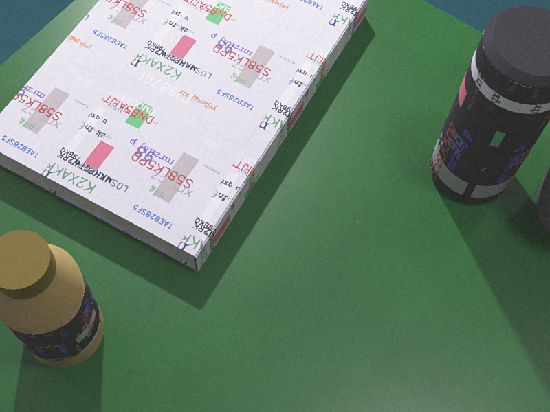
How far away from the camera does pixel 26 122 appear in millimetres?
485

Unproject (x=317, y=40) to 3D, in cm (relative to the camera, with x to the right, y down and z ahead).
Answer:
(2.9, -11.4, 52.3)

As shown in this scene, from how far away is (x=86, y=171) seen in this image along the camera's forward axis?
18.53 inches

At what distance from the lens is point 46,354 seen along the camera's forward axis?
414mm

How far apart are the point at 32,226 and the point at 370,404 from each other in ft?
0.765

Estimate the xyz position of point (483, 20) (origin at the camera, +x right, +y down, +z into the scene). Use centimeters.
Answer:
(47.3, -42.0, 173.0)

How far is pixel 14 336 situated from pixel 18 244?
0.110m

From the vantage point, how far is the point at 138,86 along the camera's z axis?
0.501 metres

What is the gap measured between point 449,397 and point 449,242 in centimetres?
9.9

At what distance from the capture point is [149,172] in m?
0.472

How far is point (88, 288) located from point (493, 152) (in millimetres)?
238

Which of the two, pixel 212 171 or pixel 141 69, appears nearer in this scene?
pixel 212 171

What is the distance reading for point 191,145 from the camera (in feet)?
1.580

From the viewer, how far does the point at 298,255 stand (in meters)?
0.475

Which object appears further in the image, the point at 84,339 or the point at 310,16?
the point at 310,16

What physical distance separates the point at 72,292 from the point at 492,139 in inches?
9.47

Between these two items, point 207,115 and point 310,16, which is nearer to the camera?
point 207,115

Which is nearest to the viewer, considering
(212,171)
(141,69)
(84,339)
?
(84,339)

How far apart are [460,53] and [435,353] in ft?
0.739

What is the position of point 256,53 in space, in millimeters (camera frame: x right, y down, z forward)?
(-13, -104, 516)

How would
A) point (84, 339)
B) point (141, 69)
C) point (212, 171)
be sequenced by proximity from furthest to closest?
point (141, 69), point (212, 171), point (84, 339)

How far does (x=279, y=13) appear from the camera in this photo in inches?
20.98

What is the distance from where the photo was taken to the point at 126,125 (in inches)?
19.17
